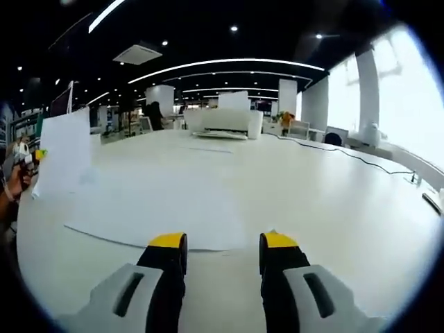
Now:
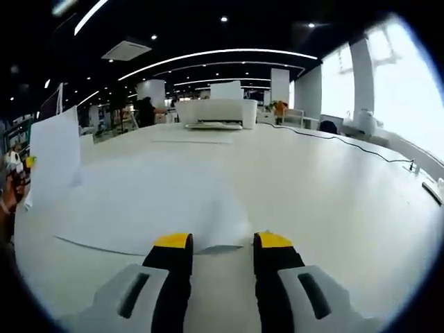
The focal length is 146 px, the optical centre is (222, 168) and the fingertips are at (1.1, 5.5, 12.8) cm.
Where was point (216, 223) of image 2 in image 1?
[216, 226]
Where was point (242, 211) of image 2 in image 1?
[243, 217]
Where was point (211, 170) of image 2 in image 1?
[217, 177]
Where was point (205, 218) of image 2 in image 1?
[205, 220]
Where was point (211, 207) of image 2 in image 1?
[214, 212]
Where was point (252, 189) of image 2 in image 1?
[253, 196]
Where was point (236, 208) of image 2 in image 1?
[238, 214]
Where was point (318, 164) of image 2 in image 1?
[321, 174]
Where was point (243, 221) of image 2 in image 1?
[243, 226]
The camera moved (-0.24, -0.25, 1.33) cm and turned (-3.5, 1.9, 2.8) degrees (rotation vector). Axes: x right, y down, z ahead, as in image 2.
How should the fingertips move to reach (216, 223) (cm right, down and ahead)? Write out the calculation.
Match in image 1: (216, 226)
Lens distortion: small
Without the rotation = (216, 226) rotated by (3.5, -1.9, -2.8) degrees = (214, 216)
Disparity in y = 216 − 223 = -7 px, too small to triangulate
Estimated depth ≈ 13.7 cm
Right of the camera ≈ -0.6 cm
Down from the camera ≈ 5.5 cm
From the fingertips = (right, down, depth) − fingertips = (-0.6, 5.5, 13.7) − (1.1, 5.5, 12.8) = (-1.7, 0.0, 0.9) cm
Would closing now pinch that exact spot? maybe
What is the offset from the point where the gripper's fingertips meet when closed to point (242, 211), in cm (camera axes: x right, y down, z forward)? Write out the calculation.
Match in image 1: (243, 217)
Lens distortion: small
Without the rotation = (243, 217) rotated by (3.5, -1.9, -2.8) degrees = (240, 206)
Disparity in y = 206 − 211 = -5 px, too small to triangulate
Estimated depth ≈ 15.3 cm
Right of the camera ≈ 2.2 cm
Down from the camera ≈ 4.7 cm
From the fingertips = (right, down, depth) − fingertips = (2.2, 4.7, 15.3) − (1.1, 5.5, 12.8) = (1.1, -0.8, 2.5) cm
Would closing now pinch that exact spot? no
